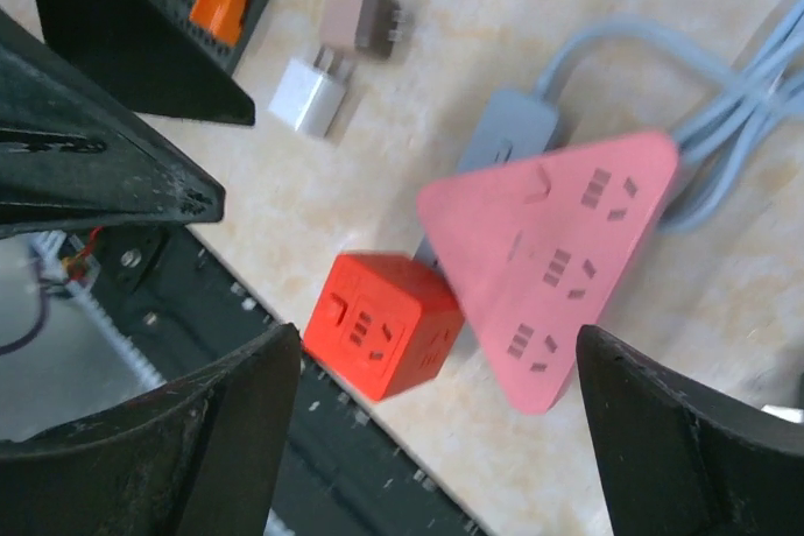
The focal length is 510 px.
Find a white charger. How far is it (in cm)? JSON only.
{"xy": [309, 93], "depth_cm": 34.2}
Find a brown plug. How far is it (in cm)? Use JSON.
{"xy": [361, 14], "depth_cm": 32.5}
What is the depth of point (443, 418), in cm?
34.1
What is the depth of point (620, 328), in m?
0.30
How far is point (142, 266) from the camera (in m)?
0.42
